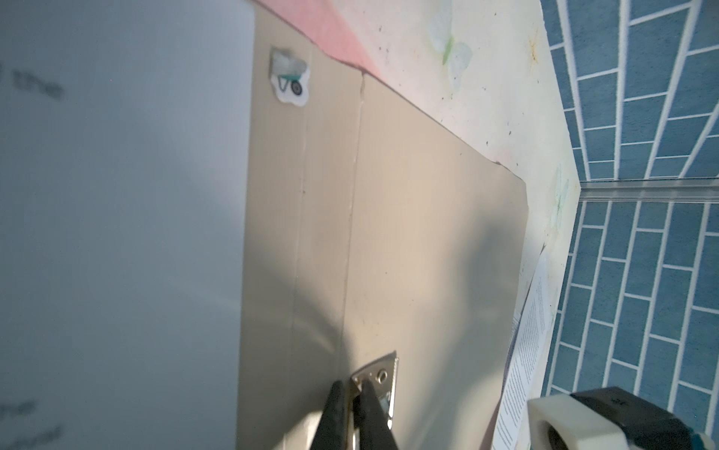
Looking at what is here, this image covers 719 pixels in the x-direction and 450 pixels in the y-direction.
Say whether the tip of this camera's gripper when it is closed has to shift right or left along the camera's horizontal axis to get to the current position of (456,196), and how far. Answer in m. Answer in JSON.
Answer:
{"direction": "right", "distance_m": 0.060}

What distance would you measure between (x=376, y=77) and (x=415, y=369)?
12.6 cm

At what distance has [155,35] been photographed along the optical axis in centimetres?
5.1

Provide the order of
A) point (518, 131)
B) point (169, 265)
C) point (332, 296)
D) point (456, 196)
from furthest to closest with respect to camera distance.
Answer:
point (518, 131) → point (456, 196) → point (332, 296) → point (169, 265)

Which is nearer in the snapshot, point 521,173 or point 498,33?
point 498,33

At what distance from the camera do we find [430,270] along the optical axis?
128 millimetres

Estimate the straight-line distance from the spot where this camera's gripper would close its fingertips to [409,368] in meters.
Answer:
0.046

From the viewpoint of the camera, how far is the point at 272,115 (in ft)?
0.221

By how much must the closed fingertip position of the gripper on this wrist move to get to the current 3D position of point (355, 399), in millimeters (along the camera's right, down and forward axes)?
(3, 4, 2)

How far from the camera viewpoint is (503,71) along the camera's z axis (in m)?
0.177

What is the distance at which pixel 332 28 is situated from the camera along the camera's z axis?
78 millimetres

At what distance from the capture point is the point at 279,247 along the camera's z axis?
0.235 ft

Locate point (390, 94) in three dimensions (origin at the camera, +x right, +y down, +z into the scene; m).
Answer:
(0.015, -0.054, 0.098)

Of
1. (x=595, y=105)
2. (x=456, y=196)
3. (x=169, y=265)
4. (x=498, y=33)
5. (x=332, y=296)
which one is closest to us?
(x=169, y=265)

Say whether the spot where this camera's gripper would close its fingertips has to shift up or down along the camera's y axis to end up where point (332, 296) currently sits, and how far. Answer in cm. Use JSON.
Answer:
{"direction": "up", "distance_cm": 3.4}

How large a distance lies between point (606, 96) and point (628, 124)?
0.085 metres

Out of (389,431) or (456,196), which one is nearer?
(389,431)

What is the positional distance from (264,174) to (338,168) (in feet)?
0.083

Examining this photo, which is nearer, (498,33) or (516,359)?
(498,33)

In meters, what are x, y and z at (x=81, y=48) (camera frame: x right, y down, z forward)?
(-0.048, -0.033, 0.045)

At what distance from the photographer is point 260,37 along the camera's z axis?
63 mm

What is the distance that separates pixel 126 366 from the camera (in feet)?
0.178

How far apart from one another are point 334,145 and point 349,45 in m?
0.032

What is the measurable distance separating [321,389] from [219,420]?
0.034m

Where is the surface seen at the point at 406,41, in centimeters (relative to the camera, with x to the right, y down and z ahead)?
(2.3, -7.8, 10.3)

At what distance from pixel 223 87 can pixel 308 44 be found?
2.9 centimetres

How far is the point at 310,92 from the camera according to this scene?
0.074 metres
